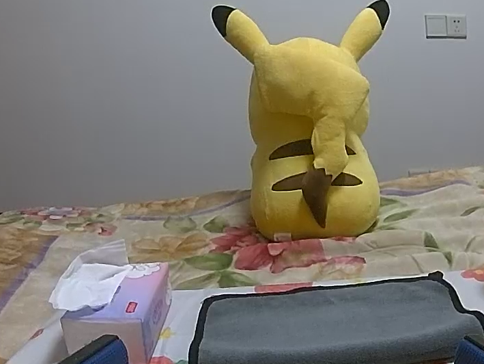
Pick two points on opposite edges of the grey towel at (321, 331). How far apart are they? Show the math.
True size ≈ 29.6 cm
Edges: (190, 345), (483, 314)
Size in pixels = √((483 − 190)² + (345 − 314)²) = 295 px
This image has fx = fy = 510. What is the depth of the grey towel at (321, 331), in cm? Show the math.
Depth = focal length × true size ÷ size in pixels = 510 × 29.6 ÷ 295 = 51.2 cm
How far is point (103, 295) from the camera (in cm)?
50.7
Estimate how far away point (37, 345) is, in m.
0.52
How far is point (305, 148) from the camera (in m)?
0.86
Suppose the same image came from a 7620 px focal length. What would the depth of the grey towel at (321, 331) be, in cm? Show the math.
Depth = focal length × true size ÷ size in pixels = 7620 × 29.6 ÷ 295 = 764.6 cm
